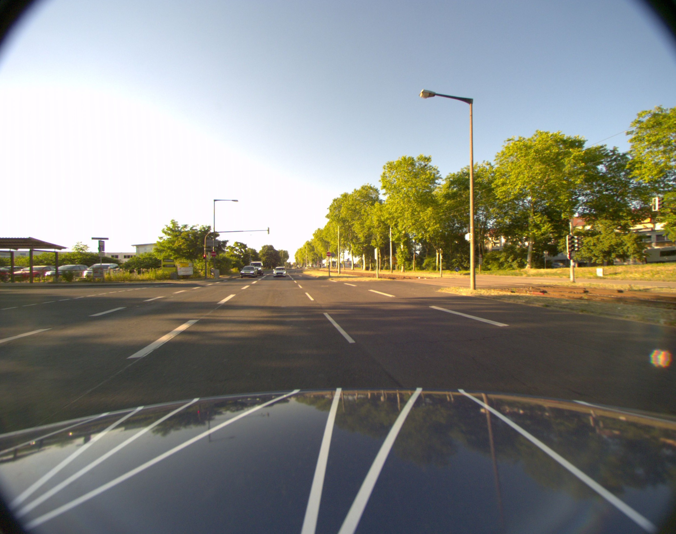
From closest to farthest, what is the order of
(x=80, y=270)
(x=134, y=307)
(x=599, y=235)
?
(x=134, y=307)
(x=80, y=270)
(x=599, y=235)

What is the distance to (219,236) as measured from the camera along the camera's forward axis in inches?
1221

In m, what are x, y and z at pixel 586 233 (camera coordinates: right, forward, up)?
(33.00, 31.64, 4.85)

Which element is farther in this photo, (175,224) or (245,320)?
(175,224)

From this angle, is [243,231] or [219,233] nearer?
[243,231]

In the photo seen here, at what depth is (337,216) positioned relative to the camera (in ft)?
197

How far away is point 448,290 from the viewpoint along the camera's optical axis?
45.0 feet

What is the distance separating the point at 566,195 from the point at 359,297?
1350 inches

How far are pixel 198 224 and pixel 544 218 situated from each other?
46.1 m

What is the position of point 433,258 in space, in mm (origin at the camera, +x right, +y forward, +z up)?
(25707, 65145, 3003)

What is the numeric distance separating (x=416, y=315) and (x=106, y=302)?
44.9 ft

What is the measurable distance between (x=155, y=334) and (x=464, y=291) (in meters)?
13.7

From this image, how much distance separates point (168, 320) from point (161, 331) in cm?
131

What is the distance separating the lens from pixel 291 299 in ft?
38.2

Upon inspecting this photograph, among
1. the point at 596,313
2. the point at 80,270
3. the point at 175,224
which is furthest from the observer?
the point at 175,224

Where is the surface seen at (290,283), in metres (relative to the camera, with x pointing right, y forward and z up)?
(-4.42, 21.37, -1.27)

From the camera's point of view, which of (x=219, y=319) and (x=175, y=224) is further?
(x=175, y=224)

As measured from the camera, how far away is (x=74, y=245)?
36.0m

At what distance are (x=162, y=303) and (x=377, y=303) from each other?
31.9ft

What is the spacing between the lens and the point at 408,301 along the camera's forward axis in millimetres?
10681

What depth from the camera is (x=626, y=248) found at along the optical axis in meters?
28.8

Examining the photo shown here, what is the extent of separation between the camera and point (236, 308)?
9435 mm

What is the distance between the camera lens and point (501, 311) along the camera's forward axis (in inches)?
319
